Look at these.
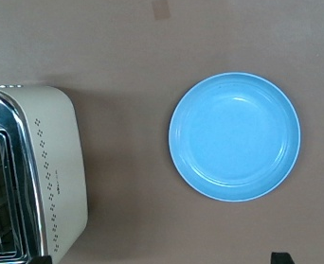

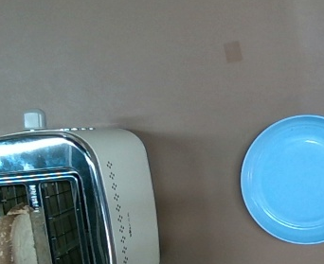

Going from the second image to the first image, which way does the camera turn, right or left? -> right
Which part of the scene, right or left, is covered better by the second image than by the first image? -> left
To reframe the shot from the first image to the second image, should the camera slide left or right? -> left
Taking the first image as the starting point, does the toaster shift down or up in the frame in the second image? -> down
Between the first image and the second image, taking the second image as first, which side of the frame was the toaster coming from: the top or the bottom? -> the bottom
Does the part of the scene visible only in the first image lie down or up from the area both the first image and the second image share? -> down
